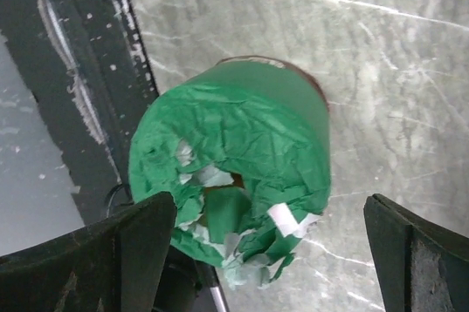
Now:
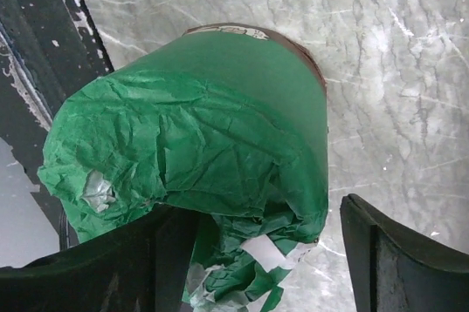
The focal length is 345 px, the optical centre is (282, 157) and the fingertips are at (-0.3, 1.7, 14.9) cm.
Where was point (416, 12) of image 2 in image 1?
[399, 52]
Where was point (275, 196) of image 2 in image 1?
[294, 172]
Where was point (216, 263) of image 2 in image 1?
[248, 228]
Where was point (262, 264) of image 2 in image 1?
[281, 229]
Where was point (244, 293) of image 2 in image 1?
[265, 254]
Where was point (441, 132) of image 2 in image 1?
[422, 148]
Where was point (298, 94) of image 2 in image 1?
[309, 106]
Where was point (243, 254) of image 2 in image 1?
[268, 219]
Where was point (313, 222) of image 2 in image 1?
[319, 197]
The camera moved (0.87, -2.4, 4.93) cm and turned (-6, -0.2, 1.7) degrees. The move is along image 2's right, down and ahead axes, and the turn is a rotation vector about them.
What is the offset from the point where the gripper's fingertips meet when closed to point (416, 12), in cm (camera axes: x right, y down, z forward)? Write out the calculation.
Same point in image 1: (399, 52)
Lens distortion: small
With the camera's turn undone = (399, 52) rotated by (6, 0.2, -1.7) degrees = (401, 7)
Shift in x = 401 - 416 = -15 px
Pixels from centre = 401 - 282 = 119 px
Depth = (focal length * move right - pixels from centre * move ahead) / shift = (345 * 0.87 - 119 * 4.93) / (-15) = (300.15 - 586.67) / (-15) = -286.52 / (-15) = 19.1 cm
Right of the camera = (x - centre x) * depth / focal length = (416 - 282) * 19.1 / 345 = 7.4 cm
Down from the camera = (y - centre y) * depth / focal length = (12 - 157) * 19.1 / 345 = -8.0 cm
Offset = (right, down, depth) - fingertips = (7.4, -8.0, 19.1) - (-0.3, 1.7, 14.9) = (7.7, -9.7, 4.2) cm
Would closing now pinch that exact spot? no
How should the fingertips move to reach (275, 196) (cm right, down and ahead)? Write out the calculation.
Same point in image 1: (294, 172)
Lens distortion: small
With the camera's turn undone = (294, 172) rotated by (6, 0.2, -1.7) degrees = (295, 135)
Shift in y = 135 - 196 = -61 px
Pixels from centre = 135 - 157 = -22 px
Depth = (focal length * move down - pixels from centre * move ahead) / shift = (345 * (-2.4) - (-22) * 4.93) / (-61) = (-828 - (-108.46)) / (-61) = -719.54 / (-61) = 11.8 cm
Right of the camera = (x - centre x) * depth / focal length = (275 - 282) * 11.8 / 345 = -0.2 cm
Down from the camera = (y - centre y) * depth / focal length = (196 - 157) * 11.8 / 345 = 1.3 cm
Offset = (right, down, depth) - fingertips = (-0.2, 1.3, 11.8) - (-0.3, 1.7, 14.9) = (0.1, -0.4, -3.1) cm
Would closing now pinch that exact spot? no
